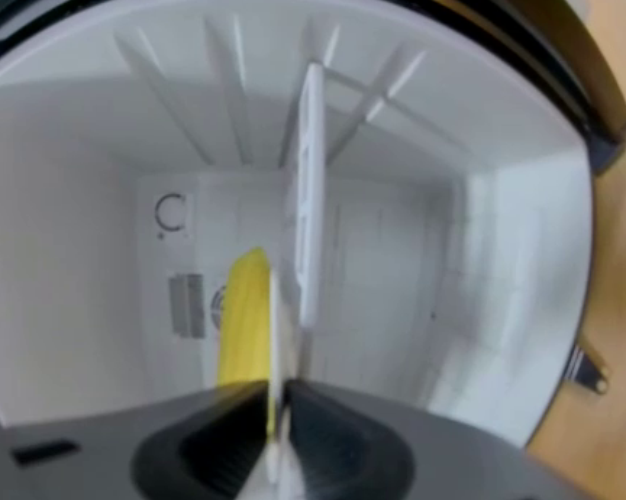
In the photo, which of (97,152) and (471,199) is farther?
(471,199)

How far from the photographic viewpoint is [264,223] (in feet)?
0.82

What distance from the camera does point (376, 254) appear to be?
283 mm

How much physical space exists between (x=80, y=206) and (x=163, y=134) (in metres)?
0.09

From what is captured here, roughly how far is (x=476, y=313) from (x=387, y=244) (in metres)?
0.13

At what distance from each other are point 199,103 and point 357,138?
11.6 centimetres

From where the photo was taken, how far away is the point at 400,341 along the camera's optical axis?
0.978ft

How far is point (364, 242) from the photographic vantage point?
0.28 m

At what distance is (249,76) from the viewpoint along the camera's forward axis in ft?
0.31

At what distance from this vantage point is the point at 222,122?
13.6 centimetres

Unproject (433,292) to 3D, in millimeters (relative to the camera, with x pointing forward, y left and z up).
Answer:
(277, -162, -52)

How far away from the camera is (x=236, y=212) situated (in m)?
0.24

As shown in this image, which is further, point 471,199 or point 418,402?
point 418,402

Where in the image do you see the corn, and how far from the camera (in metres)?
(242, 318), 0.127 metres

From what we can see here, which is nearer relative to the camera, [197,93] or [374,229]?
[197,93]

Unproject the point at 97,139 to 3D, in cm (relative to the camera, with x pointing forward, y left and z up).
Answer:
(11.5, 16.2, 9.5)

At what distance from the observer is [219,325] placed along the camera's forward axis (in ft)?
0.80

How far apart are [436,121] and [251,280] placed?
0.16 metres
